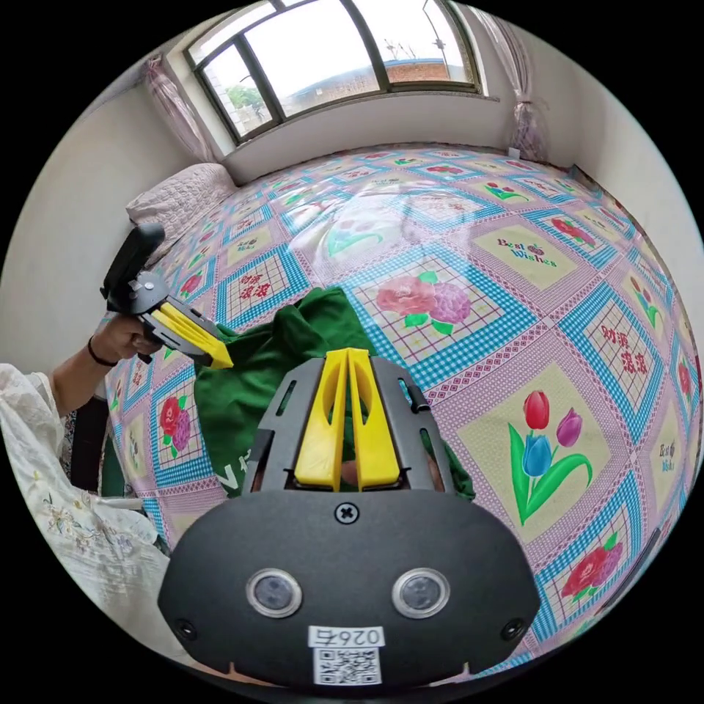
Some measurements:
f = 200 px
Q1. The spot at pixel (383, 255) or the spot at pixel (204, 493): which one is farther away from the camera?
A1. the spot at pixel (383, 255)

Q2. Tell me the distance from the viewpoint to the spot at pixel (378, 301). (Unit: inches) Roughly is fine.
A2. 16 inches

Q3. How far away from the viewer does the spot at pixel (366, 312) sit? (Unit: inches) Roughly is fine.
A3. 15 inches

